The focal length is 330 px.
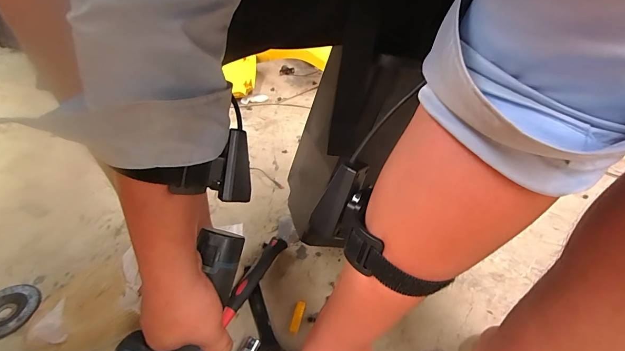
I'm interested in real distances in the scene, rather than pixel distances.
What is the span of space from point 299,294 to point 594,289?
384 millimetres

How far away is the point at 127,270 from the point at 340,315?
320 mm

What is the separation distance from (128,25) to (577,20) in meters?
0.23

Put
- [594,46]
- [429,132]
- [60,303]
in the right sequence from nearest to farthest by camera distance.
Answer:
[594,46]
[429,132]
[60,303]

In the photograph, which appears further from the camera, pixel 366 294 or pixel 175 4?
pixel 366 294

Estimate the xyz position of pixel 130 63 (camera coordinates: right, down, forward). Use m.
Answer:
(-0.120, -0.074, 0.213)

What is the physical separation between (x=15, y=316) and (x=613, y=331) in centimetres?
68.7

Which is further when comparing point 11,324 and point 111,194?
point 111,194

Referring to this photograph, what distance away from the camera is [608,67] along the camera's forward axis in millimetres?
126

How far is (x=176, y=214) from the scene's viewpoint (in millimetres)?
270

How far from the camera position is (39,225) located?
25.97 inches

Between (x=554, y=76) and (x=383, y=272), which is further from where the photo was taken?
(x=383, y=272)

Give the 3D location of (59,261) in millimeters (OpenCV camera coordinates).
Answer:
(-445, 151, 580)

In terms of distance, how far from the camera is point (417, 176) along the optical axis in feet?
0.68

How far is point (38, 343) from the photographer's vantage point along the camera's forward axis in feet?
1.42

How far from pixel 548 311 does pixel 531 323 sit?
35 mm

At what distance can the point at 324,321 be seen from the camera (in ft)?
0.98

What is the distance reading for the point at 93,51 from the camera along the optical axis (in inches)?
8.14

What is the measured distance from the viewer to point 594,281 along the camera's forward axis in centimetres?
21.6

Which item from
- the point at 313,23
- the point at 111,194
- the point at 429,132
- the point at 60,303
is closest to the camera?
the point at 429,132

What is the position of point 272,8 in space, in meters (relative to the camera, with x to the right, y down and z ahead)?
(-0.040, -0.167, 0.326)

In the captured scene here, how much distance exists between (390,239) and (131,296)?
0.36 m

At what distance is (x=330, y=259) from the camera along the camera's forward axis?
1.913 feet
